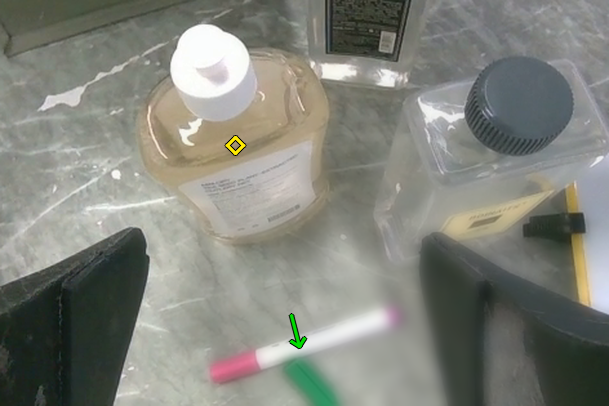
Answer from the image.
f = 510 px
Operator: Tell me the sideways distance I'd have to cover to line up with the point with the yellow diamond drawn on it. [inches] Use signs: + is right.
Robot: -1.0
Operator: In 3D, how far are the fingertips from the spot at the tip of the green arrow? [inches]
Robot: 7.4
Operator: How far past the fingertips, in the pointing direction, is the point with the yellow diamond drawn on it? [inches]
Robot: 2.5
